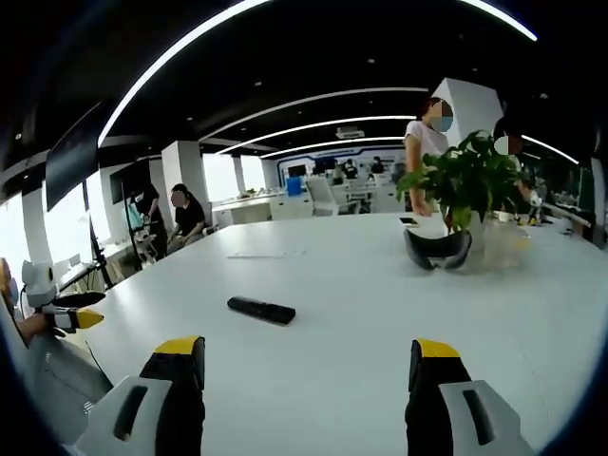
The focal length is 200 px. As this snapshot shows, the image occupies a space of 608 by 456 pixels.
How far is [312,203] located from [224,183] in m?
3.35

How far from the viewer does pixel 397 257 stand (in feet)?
1.60

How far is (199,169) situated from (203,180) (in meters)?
0.25

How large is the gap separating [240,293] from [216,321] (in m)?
0.11

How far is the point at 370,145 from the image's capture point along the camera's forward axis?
15.495 feet

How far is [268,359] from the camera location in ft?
0.80

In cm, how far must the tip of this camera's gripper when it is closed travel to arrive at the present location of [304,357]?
15.3

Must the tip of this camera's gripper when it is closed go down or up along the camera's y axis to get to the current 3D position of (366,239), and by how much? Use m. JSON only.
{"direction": "up", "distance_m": 0.068}

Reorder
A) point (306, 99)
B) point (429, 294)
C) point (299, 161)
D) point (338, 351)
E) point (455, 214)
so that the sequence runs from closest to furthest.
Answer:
point (338, 351)
point (429, 294)
point (455, 214)
point (306, 99)
point (299, 161)

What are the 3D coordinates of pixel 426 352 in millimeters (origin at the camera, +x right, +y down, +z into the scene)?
(61, 56, 77)

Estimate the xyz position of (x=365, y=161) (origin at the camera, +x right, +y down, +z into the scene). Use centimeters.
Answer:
(157.3, -218.7, 481.3)

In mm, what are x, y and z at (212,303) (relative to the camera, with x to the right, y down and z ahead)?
(-210, 134, 402)

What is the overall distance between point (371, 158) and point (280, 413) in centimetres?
551.9

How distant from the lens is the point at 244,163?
4934 millimetres

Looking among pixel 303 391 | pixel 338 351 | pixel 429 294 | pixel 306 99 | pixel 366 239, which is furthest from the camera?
pixel 306 99

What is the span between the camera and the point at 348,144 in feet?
15.76

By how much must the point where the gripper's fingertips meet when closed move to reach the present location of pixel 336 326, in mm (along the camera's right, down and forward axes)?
(38, 76, 169)

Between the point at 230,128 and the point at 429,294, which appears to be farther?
the point at 230,128

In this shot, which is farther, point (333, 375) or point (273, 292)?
point (273, 292)

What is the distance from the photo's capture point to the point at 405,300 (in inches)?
12.61

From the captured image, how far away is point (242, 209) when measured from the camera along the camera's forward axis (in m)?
3.18

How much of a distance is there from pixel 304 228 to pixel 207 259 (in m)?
0.45

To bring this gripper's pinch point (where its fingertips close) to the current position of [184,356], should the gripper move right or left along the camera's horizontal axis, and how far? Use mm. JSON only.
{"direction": "left", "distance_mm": 69}

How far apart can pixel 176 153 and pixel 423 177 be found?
13.806ft

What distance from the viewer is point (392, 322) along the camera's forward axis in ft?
0.91

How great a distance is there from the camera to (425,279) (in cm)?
36.6

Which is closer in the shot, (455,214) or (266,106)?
(455,214)
